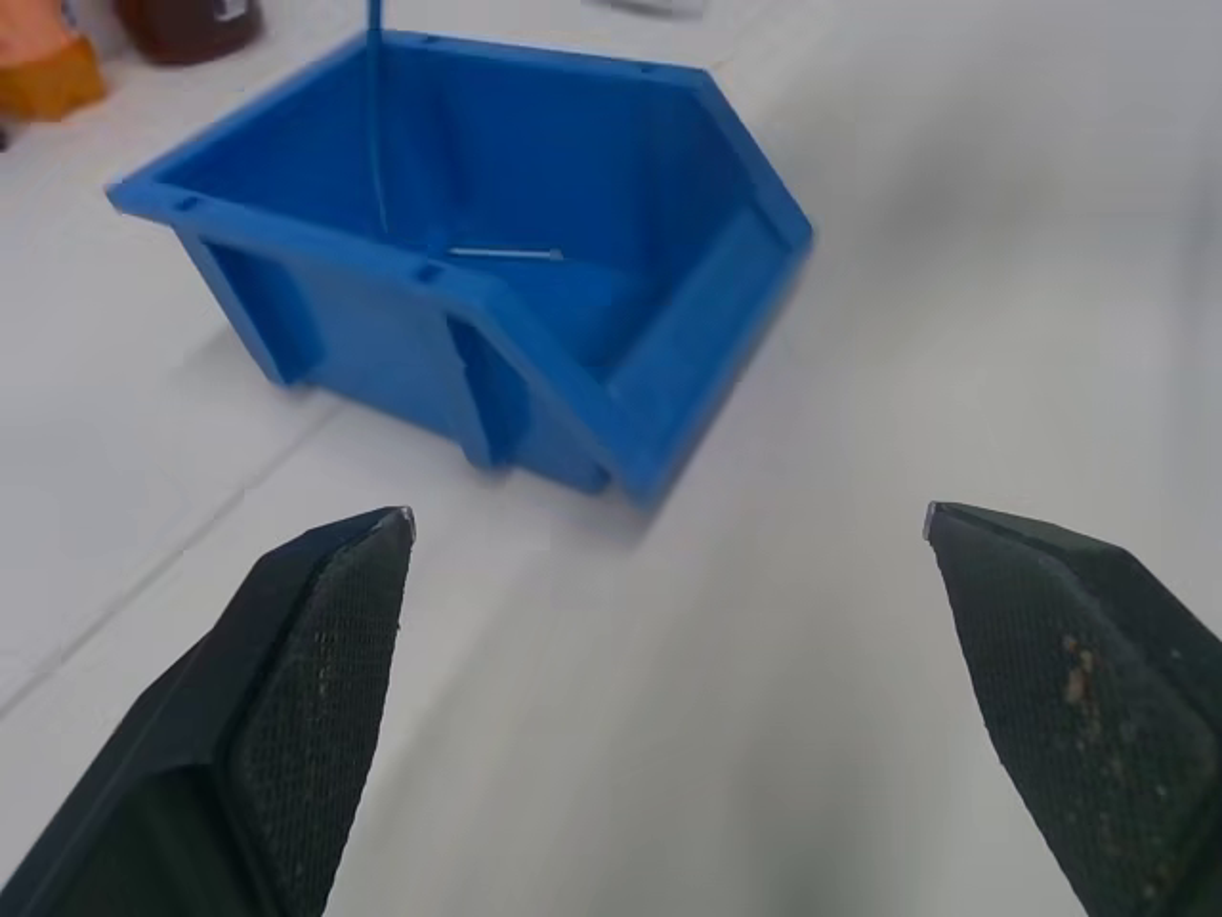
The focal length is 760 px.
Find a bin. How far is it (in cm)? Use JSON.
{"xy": [501, 287], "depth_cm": 17.3}
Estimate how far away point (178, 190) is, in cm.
22.0
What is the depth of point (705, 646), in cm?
20.3
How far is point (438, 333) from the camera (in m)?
0.190
